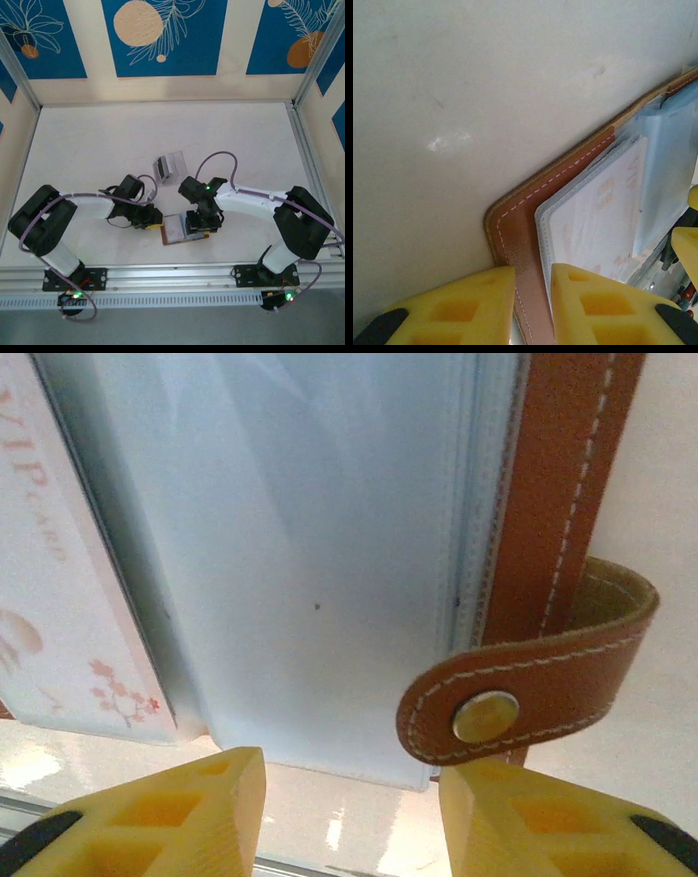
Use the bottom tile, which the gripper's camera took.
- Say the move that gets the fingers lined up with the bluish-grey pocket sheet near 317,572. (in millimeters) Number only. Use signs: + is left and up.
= 7, 45
